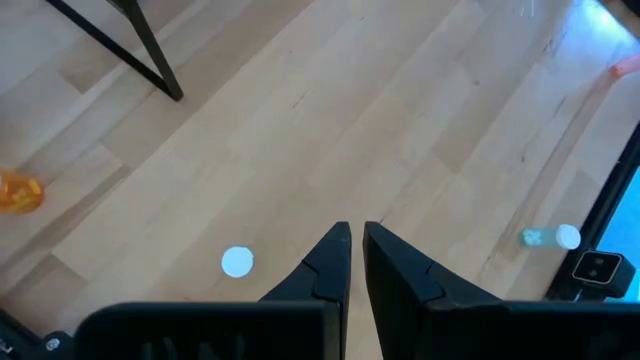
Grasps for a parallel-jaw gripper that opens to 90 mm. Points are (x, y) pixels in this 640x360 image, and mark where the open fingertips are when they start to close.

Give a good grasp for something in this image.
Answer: [[545, 216], [548, 257]]

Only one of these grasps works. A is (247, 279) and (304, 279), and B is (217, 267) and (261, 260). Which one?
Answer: B

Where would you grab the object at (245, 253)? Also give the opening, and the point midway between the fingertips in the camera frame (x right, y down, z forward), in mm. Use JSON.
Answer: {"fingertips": [[215, 261], [263, 258]], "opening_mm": 45, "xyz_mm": [-79, 73, 309]}

